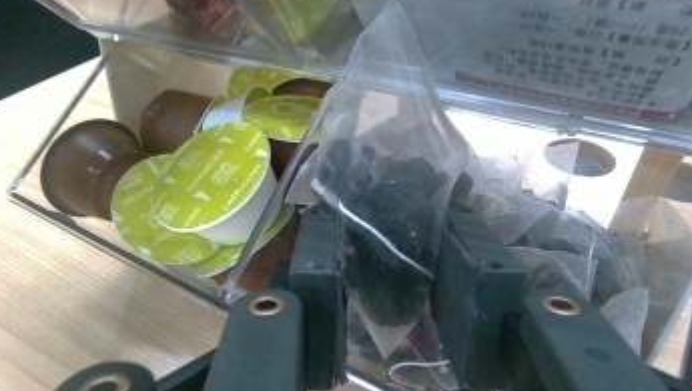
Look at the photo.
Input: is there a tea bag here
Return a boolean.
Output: True
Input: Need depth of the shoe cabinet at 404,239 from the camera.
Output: Not in the image
